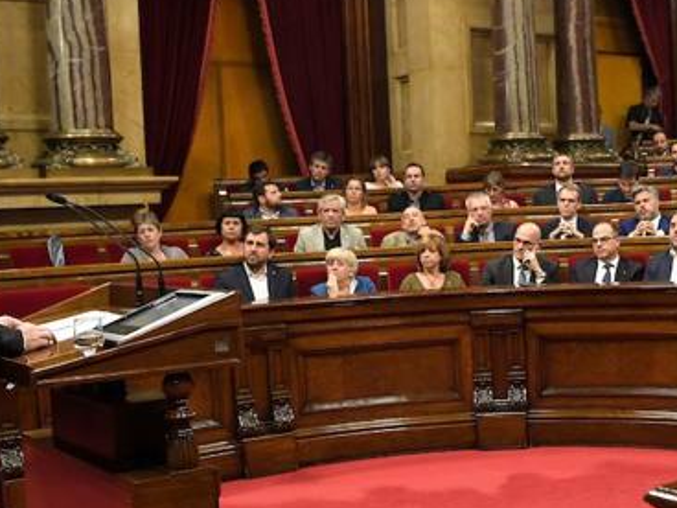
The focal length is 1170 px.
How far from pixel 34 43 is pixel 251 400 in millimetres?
4930

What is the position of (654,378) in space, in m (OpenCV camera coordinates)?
(1.38, 0.54, 5.04)

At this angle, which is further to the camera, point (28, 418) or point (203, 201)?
point (203, 201)

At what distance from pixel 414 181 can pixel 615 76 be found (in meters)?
6.62

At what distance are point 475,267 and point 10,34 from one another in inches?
167

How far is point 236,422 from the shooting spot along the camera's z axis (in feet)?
16.1

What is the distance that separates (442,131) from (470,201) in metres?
4.26

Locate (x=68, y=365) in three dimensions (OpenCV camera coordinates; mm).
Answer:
(-535, 221, 2338)

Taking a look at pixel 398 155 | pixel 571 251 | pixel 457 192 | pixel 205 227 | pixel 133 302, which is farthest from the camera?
pixel 398 155

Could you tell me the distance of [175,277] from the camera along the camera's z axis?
19.9 ft

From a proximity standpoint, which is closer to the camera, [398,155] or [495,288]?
[495,288]

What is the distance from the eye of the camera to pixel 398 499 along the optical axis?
4.37 metres

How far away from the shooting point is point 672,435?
4.97m

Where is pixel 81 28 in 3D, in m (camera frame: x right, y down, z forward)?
(-1.82, -1.60, 8.36)

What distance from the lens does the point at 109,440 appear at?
9.14 ft

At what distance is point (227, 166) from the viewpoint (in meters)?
11.8

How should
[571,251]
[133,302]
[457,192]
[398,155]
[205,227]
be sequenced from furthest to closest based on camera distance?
[398,155]
[457,192]
[205,227]
[571,251]
[133,302]

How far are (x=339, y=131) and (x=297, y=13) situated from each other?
1253 mm

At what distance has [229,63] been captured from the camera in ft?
38.6

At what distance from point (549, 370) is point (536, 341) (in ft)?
0.50

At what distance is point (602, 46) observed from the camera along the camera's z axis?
14410mm

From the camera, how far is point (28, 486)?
317cm

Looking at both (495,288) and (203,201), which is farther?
(203,201)
